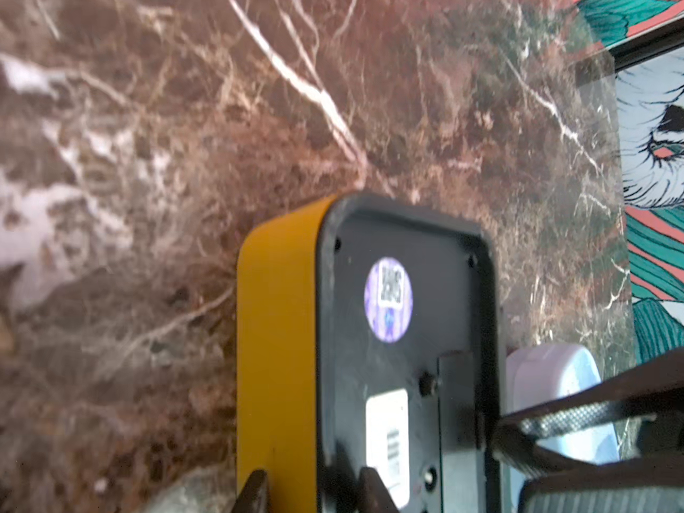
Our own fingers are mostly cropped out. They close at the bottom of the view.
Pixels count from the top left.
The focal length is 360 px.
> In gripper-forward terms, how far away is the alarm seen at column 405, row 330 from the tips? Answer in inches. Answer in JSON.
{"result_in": 1.2}
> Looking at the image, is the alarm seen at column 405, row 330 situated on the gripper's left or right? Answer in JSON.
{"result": "right"}
